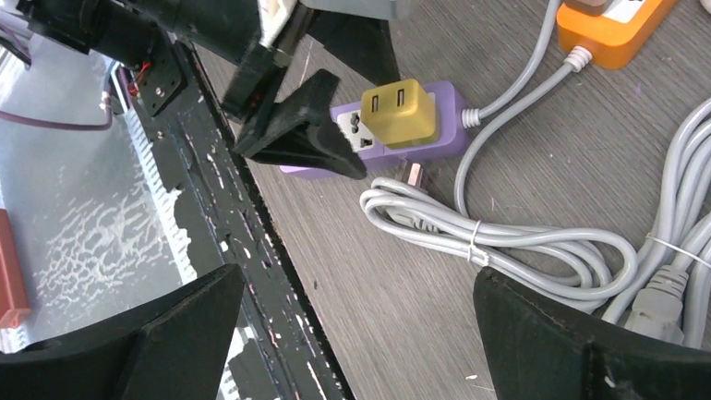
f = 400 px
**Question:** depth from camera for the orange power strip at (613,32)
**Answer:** 9.2 inches

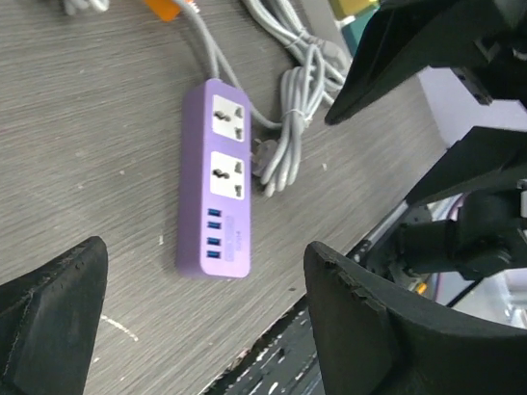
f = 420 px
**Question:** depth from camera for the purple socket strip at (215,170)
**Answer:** 12.7 inches

